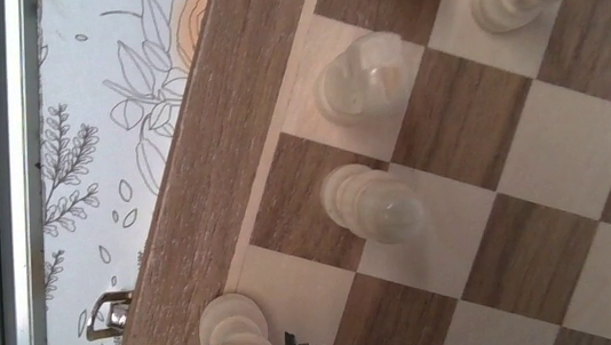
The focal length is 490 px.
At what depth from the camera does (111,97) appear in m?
0.144

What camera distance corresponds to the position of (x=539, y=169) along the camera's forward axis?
0.138 meters

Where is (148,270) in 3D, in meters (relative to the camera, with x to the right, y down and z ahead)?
(-0.042, 0.026, 0.126)

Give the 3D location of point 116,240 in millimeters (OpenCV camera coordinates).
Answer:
(-59, 21, 147)

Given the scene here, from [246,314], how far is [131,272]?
0.051 meters

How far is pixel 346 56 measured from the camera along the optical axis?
9.9cm

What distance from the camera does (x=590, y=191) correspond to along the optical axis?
5.53 inches

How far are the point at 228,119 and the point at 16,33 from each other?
0.075m

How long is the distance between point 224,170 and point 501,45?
0.078 m

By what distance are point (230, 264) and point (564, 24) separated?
0.348ft

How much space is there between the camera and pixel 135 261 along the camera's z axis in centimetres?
14.8

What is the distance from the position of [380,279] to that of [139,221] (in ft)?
0.244

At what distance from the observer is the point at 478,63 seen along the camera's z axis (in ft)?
0.439

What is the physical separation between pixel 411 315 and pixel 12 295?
0.408ft

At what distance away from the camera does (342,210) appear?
10.6 cm

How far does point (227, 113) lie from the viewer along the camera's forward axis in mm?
126

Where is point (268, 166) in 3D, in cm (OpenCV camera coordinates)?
(-1.0, -0.2, 12.8)

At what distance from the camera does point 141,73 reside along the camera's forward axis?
0.476 ft
